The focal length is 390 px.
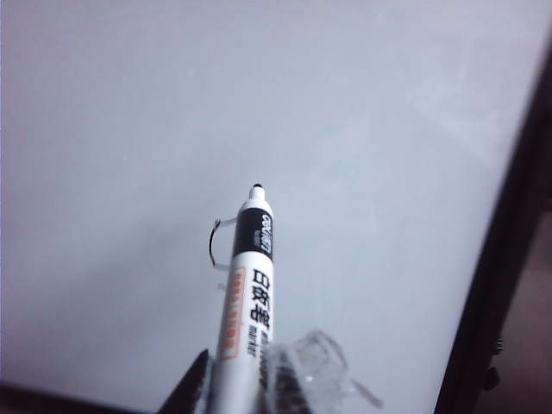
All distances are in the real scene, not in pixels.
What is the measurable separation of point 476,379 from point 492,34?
1.180 feet

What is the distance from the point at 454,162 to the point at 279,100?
0.17 metres

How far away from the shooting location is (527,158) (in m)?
0.35

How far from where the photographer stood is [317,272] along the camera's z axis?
439mm

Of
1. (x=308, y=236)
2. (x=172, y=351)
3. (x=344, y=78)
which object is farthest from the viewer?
(x=172, y=351)

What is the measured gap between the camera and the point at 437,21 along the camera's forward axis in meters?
0.32

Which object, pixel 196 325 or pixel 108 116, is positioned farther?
pixel 196 325

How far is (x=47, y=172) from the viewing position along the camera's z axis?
0.45 m

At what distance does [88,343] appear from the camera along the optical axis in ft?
1.82

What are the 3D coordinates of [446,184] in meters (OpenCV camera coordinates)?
(0.157, -0.021, 0.374)

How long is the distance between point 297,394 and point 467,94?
0.33 m

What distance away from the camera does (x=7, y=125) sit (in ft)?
1.42

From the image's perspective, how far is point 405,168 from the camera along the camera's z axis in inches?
14.75

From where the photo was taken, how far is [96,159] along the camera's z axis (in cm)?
43.1

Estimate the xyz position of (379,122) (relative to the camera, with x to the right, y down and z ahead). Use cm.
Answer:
(9.1, -7.6, 36.2)

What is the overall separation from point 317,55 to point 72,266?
39.6 centimetres

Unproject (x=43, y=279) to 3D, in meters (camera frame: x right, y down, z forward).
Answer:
(-0.313, 0.097, 0.520)

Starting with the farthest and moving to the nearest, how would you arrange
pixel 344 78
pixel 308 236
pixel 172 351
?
pixel 172 351, pixel 308 236, pixel 344 78

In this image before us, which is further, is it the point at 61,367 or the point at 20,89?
the point at 61,367

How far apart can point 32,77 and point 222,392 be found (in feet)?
1.42

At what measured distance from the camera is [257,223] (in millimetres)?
141

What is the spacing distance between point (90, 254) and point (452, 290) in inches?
16.67

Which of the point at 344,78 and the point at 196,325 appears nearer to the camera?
the point at 344,78
